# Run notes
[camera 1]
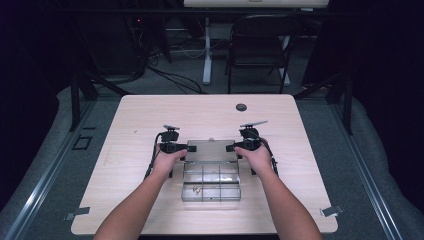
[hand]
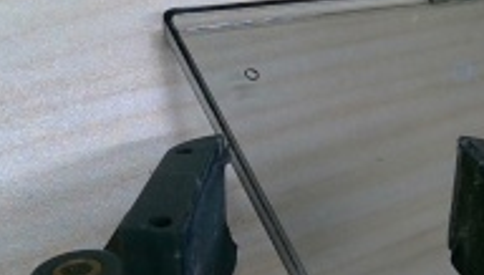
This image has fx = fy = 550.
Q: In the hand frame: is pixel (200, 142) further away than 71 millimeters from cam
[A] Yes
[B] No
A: [A]
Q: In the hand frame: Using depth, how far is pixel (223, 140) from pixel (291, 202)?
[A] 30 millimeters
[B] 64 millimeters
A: [A]
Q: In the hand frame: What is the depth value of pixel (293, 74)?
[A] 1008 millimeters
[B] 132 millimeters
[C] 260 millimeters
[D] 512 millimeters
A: [B]
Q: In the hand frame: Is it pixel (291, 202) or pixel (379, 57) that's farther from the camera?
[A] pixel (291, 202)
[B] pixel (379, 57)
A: [B]
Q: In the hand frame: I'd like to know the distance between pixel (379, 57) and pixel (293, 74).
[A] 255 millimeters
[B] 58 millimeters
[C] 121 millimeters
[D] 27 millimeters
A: [D]
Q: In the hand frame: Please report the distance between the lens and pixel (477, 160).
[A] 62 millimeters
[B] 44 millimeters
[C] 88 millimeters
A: [C]
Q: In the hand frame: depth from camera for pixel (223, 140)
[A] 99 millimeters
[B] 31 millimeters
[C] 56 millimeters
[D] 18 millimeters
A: [A]
